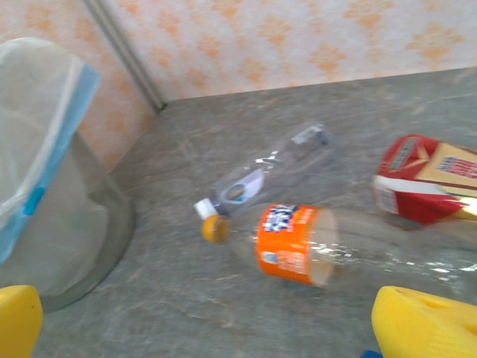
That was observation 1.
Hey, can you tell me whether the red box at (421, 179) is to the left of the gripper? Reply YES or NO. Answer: NO
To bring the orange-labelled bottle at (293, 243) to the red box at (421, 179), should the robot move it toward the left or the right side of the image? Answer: right
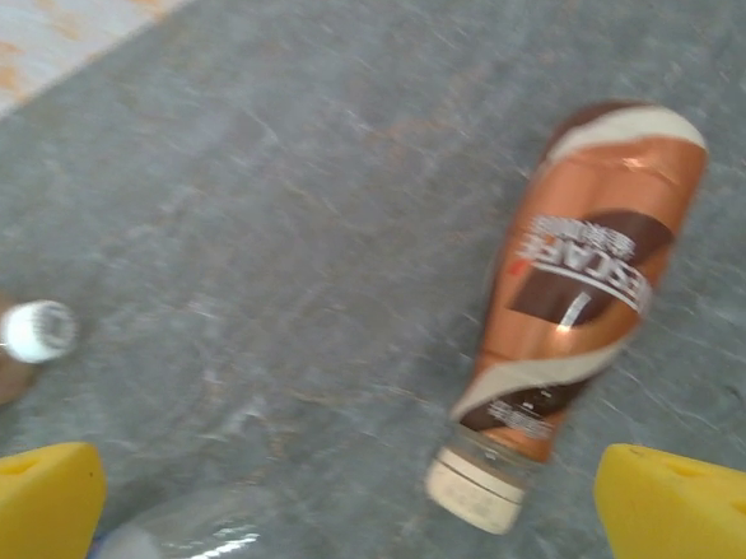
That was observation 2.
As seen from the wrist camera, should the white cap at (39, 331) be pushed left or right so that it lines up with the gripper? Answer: right
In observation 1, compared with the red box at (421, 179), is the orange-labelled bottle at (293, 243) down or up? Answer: down
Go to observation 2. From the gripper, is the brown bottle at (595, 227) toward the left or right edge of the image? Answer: right
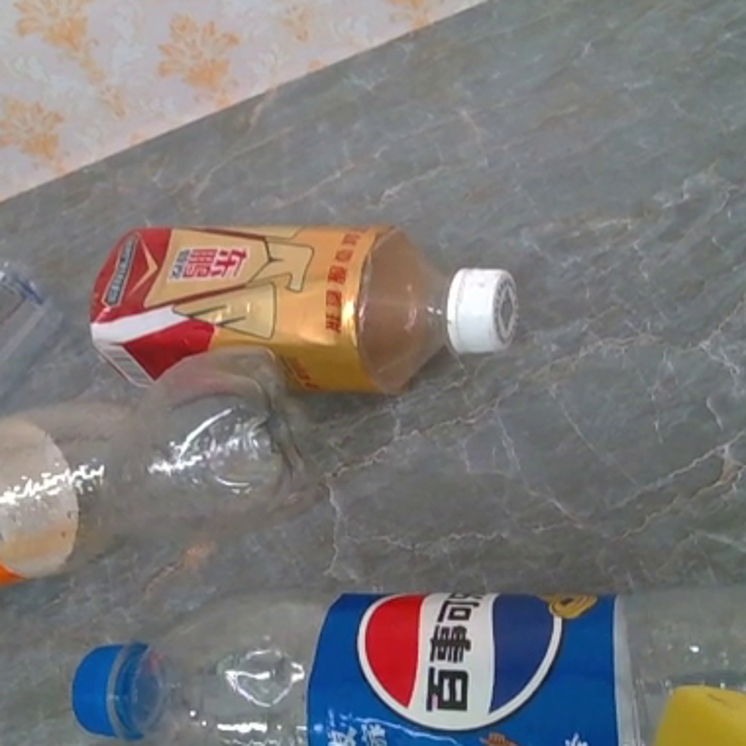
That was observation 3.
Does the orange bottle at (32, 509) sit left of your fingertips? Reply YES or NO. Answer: YES
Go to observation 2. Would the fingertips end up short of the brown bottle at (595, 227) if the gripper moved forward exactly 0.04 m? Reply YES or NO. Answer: YES
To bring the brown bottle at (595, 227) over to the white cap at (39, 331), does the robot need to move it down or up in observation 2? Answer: down
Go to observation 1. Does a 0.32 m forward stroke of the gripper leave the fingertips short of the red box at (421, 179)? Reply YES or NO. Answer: NO
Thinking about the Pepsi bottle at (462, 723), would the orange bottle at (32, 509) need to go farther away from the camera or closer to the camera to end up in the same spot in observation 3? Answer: closer
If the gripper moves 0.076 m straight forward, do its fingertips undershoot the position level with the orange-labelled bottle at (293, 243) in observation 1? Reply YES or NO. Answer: YES
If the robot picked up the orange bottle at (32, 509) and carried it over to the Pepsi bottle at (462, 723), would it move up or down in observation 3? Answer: down
